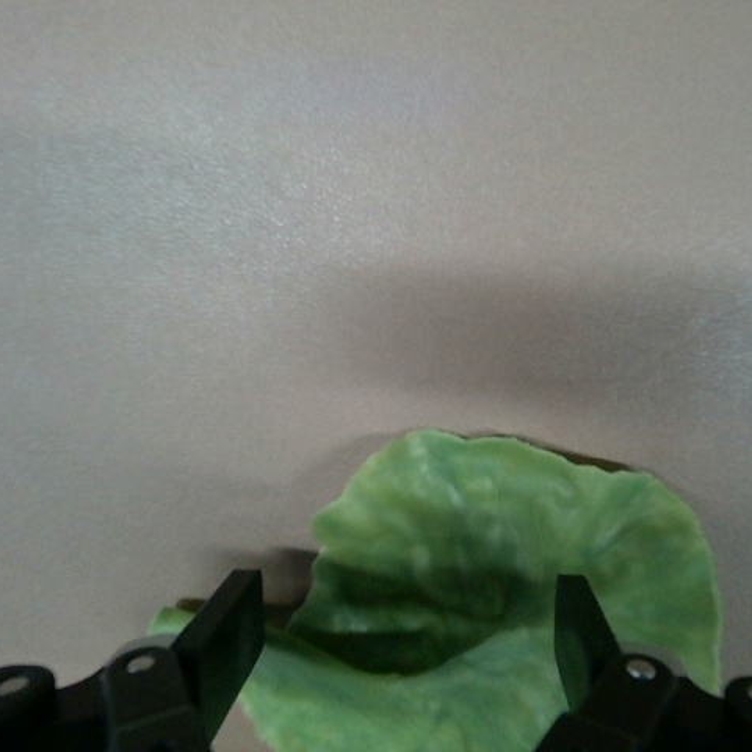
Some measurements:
1. How far do you have to raise or lower the gripper, in its own frame, to point straight at the lettuce @ (489, 596) in mm?
8 millimeters up.
2. Is the lettuce @ (489, 596) leftward or rightward of the gripper?
A: left
B: right
B
